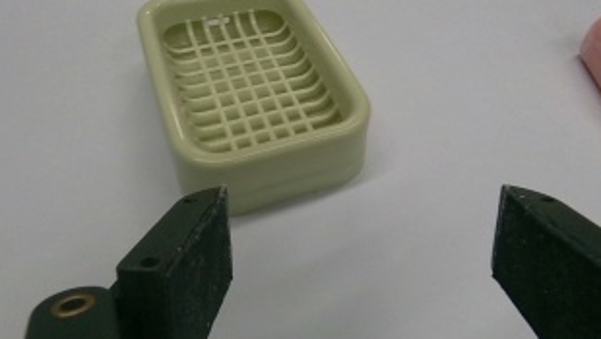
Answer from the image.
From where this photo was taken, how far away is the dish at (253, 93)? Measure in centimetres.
That's 20.4 cm.
